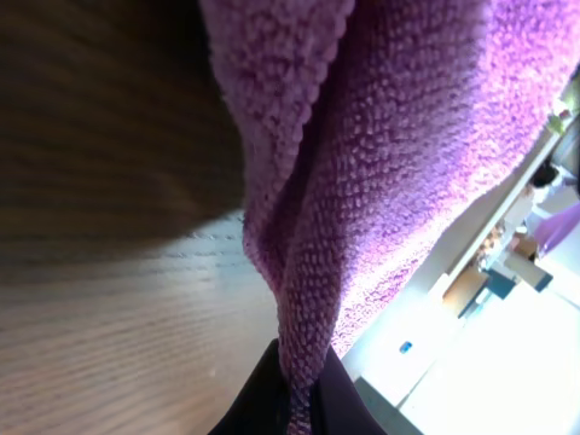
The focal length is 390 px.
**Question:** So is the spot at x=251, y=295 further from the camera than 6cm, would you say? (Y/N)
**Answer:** Y.

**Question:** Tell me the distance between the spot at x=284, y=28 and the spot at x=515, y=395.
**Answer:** 339.9cm.

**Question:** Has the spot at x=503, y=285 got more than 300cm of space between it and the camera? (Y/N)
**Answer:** N.

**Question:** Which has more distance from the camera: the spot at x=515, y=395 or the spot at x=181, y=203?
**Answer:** The spot at x=515, y=395.

